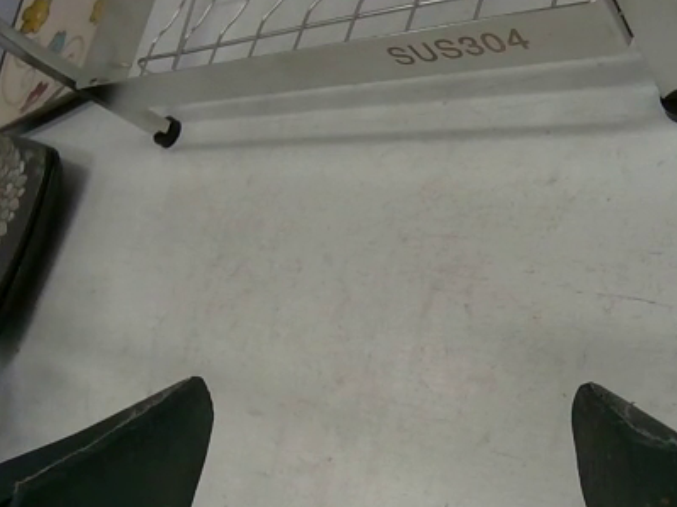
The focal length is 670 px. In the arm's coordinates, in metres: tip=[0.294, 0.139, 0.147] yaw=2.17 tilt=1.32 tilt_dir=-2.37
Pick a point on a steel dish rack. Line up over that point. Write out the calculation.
Steel dish rack: pixel (250, 0)
Spot straight below the gripper: (597, 476)
Offset right in the image ≈ -0.218 m
Offset up in the image ≈ 0.356 m
Image right, in the arm's axes = (cos(yaw), sin(yaw)) = (cos(2.17), sin(2.17)) = (-0.564, 0.826)
Image up, in the arm's axes = (-sin(yaw), cos(yaw)) = (-0.826, -0.564)
Move = offset right · image right + offset up · image up = -0.218 · (-0.564, 0.826) + 0.356 · (-0.826, -0.564) = (-0.171, -0.381) m
Goal = tip + move = (0.294, 0.139) + (-0.171, -0.381) = (0.123, -0.242) m
Distance to move = √((-0.171)² + (-0.381)²) = 0.418 m
Lined up to begin with (within 0.02 m)? 0.418 ≥ 0.02, so no
